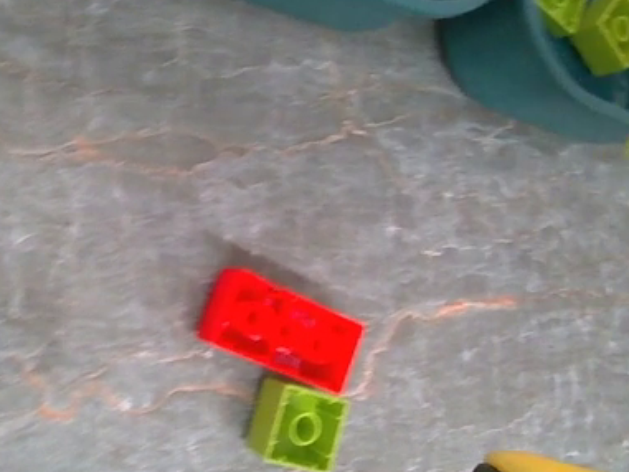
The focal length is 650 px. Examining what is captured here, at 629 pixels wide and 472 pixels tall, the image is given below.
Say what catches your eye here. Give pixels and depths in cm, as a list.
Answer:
- small green brick (296, 424): 27.4 cm
- red oblong brick (281, 327): 26.3 cm

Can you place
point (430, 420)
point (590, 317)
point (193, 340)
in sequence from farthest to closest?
point (590, 317) → point (430, 420) → point (193, 340)

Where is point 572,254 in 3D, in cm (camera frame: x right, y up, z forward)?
(14.2, -1.1, 38.5)

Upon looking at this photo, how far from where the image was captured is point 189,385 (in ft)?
0.864

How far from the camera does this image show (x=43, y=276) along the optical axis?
0.766 ft

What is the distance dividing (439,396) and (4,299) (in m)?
0.213

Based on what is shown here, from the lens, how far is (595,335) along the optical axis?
0.393 meters

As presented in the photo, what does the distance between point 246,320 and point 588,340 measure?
227 mm

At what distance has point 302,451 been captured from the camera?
0.897ft

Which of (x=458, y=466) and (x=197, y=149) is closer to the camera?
(x=197, y=149)

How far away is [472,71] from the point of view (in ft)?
1.064

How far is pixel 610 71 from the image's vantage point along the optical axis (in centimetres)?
38.0

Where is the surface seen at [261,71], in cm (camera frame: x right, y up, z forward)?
(-2.4, 7.2, 28.4)

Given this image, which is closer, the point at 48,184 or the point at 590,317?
the point at 48,184

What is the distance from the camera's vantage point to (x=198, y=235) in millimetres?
267

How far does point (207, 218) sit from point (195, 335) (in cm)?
4.9

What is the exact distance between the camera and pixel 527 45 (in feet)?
0.934

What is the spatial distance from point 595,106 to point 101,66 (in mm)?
207
